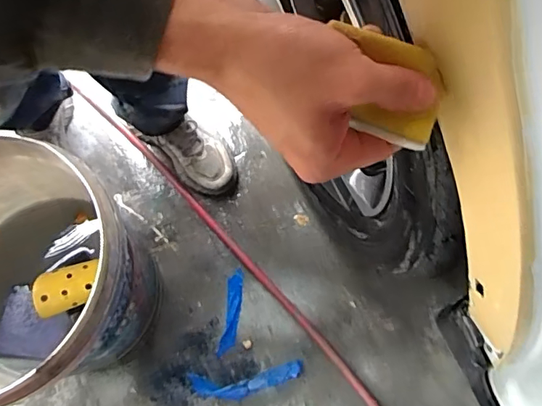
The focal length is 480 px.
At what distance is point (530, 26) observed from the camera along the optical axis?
0.674 feet

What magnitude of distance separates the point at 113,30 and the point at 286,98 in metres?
0.079

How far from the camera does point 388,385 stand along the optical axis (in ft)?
2.669

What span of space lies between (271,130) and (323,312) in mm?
666

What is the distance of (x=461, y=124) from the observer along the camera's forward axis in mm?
251

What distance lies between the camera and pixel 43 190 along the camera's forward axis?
0.728 metres

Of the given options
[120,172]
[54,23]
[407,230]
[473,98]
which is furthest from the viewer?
[120,172]

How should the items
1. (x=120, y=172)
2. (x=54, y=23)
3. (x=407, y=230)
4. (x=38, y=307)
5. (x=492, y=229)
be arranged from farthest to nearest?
(x=120, y=172), (x=38, y=307), (x=407, y=230), (x=492, y=229), (x=54, y=23)

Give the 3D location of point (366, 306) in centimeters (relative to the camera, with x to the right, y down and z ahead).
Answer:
(16.8, 17.9, 86.0)

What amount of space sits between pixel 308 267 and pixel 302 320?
0.302 ft

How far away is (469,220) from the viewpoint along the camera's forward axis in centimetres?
30.4

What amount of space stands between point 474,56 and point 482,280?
175 millimetres

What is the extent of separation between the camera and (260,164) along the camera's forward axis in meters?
0.934

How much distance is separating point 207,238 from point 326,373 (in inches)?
12.27

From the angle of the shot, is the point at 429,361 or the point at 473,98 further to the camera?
the point at 429,361

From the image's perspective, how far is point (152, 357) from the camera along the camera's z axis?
833 millimetres

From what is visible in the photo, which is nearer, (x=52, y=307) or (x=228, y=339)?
(x=52, y=307)

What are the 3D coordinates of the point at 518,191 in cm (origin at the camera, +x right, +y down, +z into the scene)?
(12.7, -0.7, 24.8)

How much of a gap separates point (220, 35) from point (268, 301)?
703mm

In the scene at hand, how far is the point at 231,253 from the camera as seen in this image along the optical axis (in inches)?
34.68

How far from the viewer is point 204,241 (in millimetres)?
892

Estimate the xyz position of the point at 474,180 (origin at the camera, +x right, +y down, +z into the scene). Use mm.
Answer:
(114, -13, 272)

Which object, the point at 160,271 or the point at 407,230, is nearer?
the point at 407,230
